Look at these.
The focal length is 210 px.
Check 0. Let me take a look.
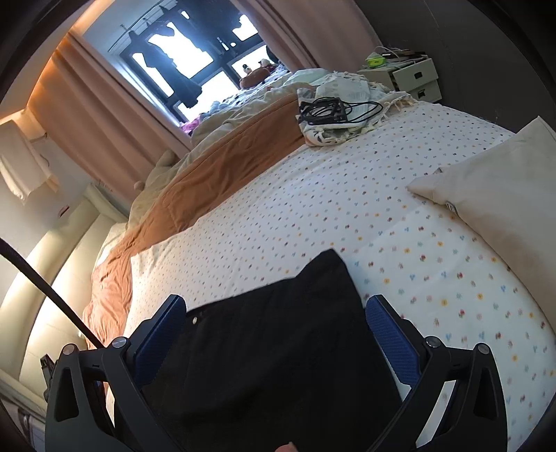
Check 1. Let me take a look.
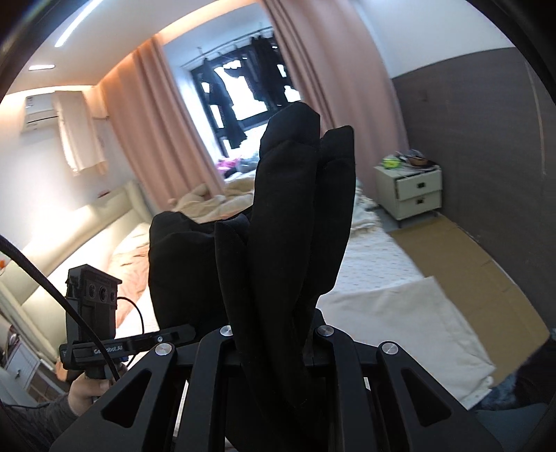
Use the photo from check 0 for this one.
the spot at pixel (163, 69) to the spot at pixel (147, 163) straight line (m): 0.92
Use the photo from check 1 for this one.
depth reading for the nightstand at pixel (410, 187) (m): 1.20
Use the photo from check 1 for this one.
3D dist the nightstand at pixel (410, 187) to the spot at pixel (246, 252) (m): 1.49
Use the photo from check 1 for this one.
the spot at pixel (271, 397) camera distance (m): 0.06
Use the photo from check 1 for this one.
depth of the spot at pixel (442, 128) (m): 0.92
